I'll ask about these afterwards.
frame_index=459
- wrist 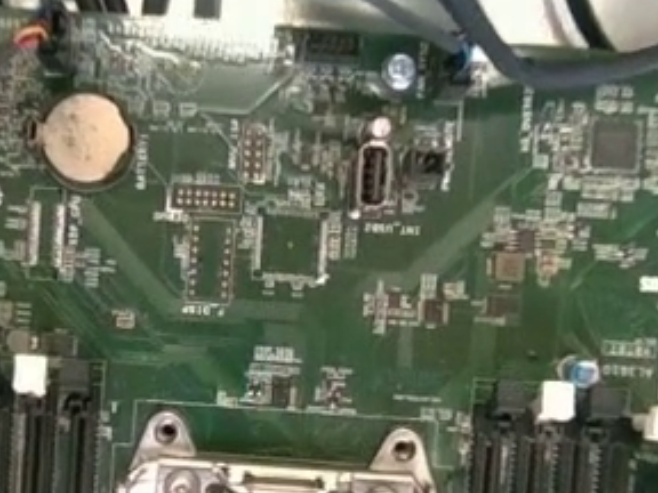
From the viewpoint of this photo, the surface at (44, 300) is 207 millimetres away.
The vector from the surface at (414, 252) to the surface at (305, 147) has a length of 35 millimetres.
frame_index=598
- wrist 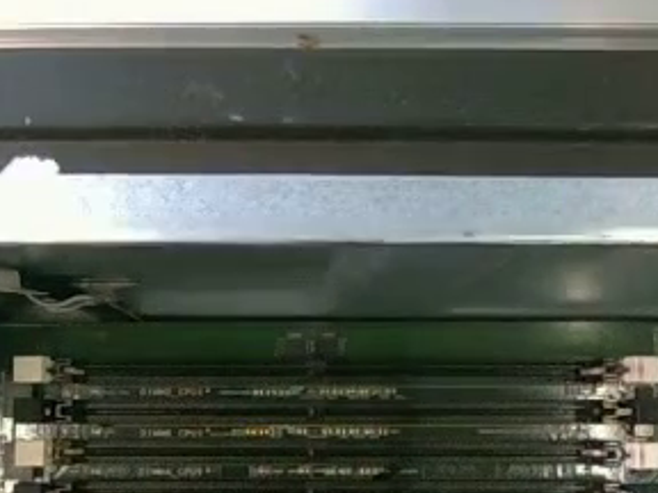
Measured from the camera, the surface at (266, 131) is 87 millimetres away.
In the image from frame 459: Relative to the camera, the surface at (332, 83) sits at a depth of 219 millimetres.
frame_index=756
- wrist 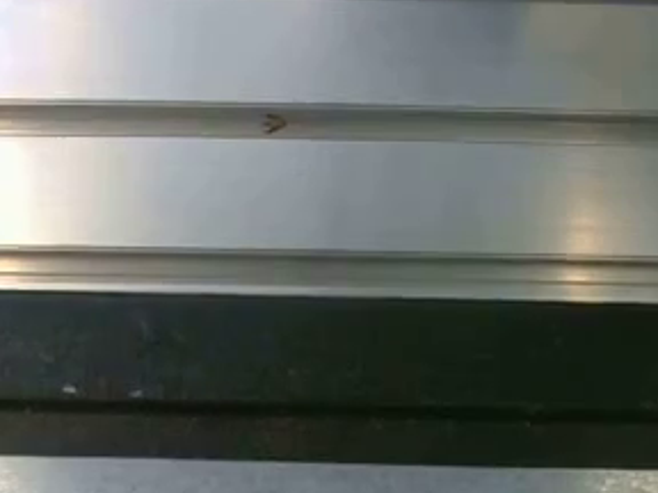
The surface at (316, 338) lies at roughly 65 millimetres from the camera.
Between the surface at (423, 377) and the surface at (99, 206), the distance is 195 millimetres.
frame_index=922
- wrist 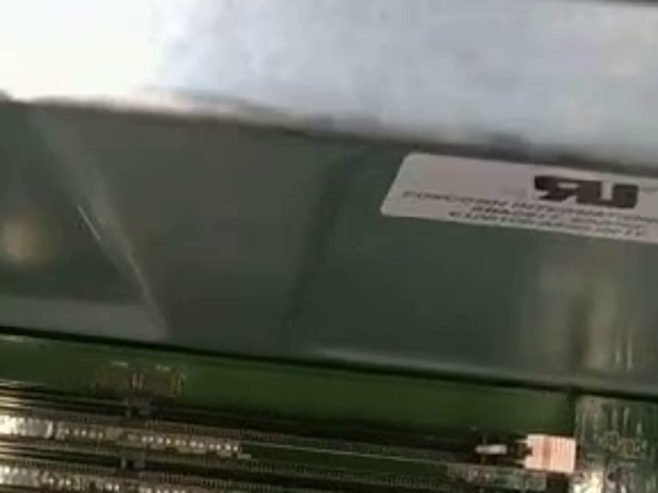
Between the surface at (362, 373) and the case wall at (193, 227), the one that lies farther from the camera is the surface at (362, 373).
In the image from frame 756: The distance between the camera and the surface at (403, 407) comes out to 65 millimetres.
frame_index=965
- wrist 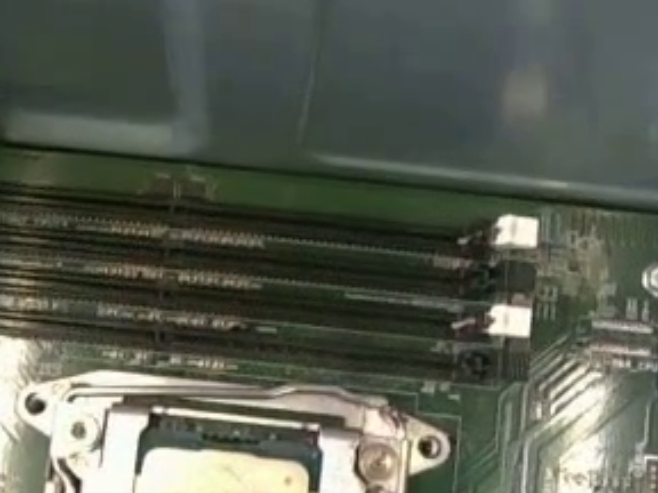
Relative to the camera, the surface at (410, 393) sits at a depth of 217 millimetres.
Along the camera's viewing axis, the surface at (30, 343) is 211 millimetres out.
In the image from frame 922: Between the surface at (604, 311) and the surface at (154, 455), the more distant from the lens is the surface at (154, 455).
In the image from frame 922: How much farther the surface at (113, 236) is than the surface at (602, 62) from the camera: 71 millimetres.
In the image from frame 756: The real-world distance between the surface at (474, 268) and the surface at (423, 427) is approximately 190 millimetres.
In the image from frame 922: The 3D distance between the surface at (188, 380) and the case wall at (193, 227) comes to 87 millimetres.
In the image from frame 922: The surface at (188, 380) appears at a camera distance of 179 millimetres.
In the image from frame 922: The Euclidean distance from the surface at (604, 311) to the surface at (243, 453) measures 85 millimetres.
